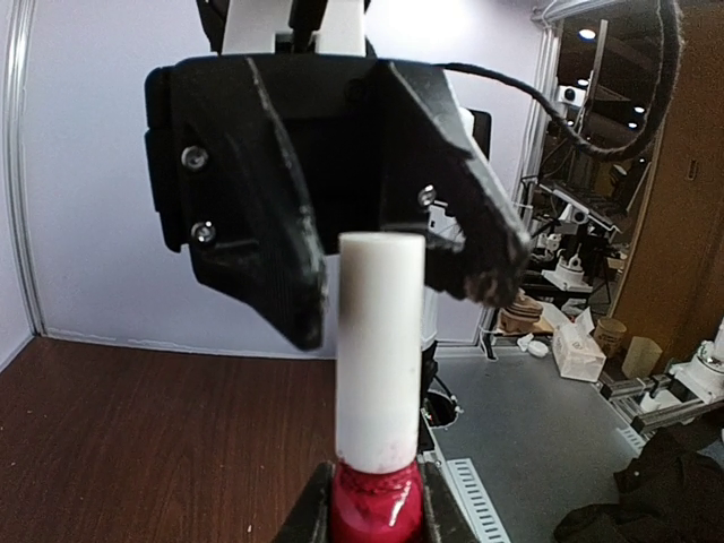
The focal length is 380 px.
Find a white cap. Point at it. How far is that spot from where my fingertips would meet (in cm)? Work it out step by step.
Where the fingertips would meet: at (376, 480), depth ≈ 9.3 cm
White cap: at (380, 265), depth ≈ 5.9 cm
Ahead = object depth - fingertip depth = 5.9 - 9.3 = -3.4 cm
Right of the fingertips ≈ 0.0 cm
Down from the fingertips ≈ -5.6 cm
Total distance = √(ahead² + right² + down²) = √((-3.4)² + 0.0² + (-5.6)²) = 6.6 cm
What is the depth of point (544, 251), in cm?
128.0
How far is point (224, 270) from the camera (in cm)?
9.1
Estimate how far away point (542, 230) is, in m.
0.74
